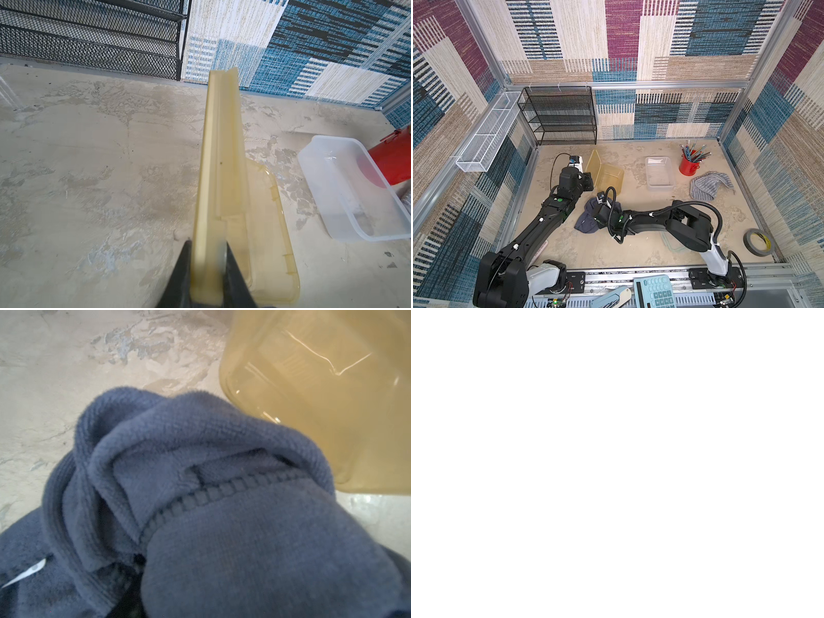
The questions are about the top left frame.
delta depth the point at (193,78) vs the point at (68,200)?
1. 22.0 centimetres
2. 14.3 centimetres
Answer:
1
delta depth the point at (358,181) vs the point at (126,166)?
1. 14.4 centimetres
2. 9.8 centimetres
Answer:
2
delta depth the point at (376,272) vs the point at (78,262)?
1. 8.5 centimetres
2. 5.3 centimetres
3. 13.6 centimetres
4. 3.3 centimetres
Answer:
1
